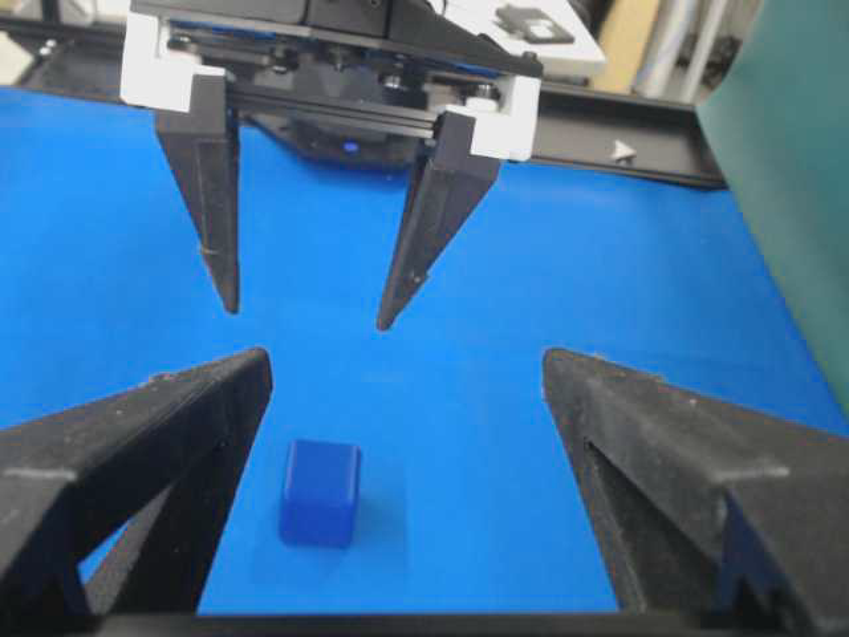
<question>gripper aperture needed for the block? Tell me briefly.</question>
<answer>Edge to edge, the block spans 37mm.</answer>
<question>Do you think the block or the black rail is closer to the camera? Answer in a sentence.</question>
<answer>Between the block and the black rail, the one more in the foreground is the block.</answer>
<question>Give the true size of the block along its longest axis. Tell me briefly.</question>
<answer>At its longest, the block measures roughly 54mm.</answer>
